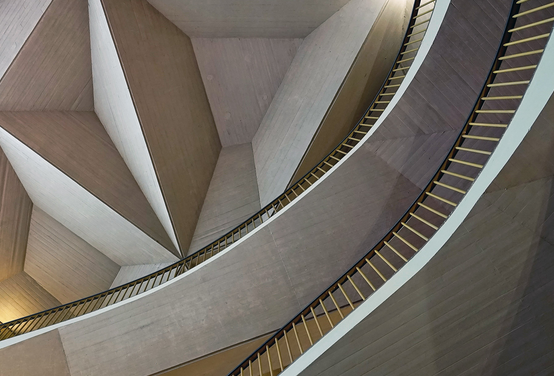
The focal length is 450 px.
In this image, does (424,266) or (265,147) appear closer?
(424,266)

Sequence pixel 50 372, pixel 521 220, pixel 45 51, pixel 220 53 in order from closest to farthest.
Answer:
1. pixel 521 220
2. pixel 50 372
3. pixel 45 51
4. pixel 220 53

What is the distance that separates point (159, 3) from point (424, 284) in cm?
837

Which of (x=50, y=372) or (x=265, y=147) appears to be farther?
(x=265, y=147)

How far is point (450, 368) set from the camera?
4155 mm

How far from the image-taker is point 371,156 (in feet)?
23.6

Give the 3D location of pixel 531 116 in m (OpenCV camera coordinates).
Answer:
(1.94, -0.54, 3.88)

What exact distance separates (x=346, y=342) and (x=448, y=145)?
417cm

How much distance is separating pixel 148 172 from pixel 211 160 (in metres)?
1.86

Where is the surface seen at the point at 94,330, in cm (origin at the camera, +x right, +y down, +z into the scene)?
(-304, 237, 701)

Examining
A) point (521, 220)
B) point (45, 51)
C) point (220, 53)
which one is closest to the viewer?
point (521, 220)

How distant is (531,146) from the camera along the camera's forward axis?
3925 mm

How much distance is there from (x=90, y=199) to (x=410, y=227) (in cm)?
773

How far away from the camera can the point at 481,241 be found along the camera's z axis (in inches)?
161

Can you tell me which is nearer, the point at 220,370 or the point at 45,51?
the point at 220,370

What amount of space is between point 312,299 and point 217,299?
59.2 inches

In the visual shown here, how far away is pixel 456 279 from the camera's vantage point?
4.11m

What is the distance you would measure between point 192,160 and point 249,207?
5.75ft

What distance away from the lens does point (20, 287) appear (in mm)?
11244

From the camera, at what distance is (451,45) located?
263 inches

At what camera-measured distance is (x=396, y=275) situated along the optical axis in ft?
13.8

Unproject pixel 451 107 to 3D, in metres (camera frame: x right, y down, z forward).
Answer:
(2.47, -1.13, 7.08)

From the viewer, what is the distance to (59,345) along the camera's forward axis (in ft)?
22.8
